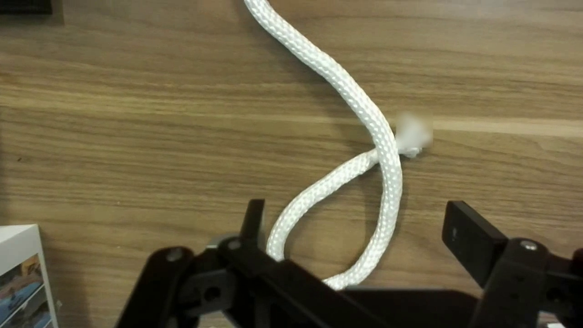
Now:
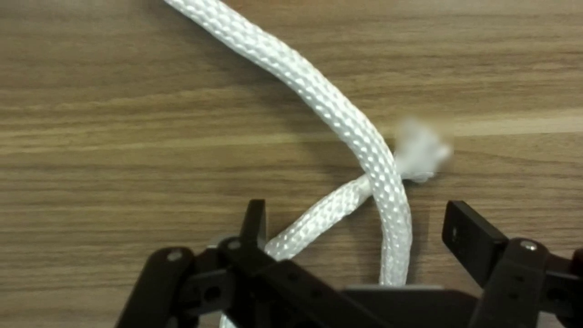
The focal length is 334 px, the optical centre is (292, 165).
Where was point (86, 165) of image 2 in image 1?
[193, 125]
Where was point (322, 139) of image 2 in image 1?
[349, 122]
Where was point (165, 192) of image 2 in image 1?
[241, 148]
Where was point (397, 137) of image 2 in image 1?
[397, 126]
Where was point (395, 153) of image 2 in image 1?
[396, 135]
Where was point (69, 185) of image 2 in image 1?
[180, 137]
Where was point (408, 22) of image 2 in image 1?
[411, 52]
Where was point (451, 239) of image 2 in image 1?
on the gripper
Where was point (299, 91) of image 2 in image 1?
[339, 89]
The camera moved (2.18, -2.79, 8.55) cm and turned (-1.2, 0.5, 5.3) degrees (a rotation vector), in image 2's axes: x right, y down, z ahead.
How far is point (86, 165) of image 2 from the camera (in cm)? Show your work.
Match in image 1: (193, 125)
Lens distortion: small
With the camera's turn undone = (193, 125) rotated by (1.2, -0.5, -5.3) degrees = (186, 127)
Parallax in x = 186 - 86 = 100 px
Pixels from centre = 186 - 292 = -106 px
Depth = (focal length × move right - pixels from centre × move ahead) / parallax = (334 × 2.18 - (-106) × 8.55) / 100 = (728.12 - (-906.3)) / 100 = 1634.42 / 100 = 16.3 cm
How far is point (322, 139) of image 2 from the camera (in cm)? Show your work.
Match in image 1: (349, 122)
Lens distortion: small
With the camera's turn undone = (349, 122) rotated by (1.2, -0.5, -5.3) degrees = (342, 110)
Parallax in y = 110 - 139 = -29 px
Pixels from centre = 110 - 165 = -55 px
Depth = (focal length × move down - pixels from centre × move ahead) / parallax = (334 × (-2.79) - (-55) × 8.55) / (-29) = (-931.86 - (-470.25)) / (-29) = -461.61 / (-29) = 15.9 cm
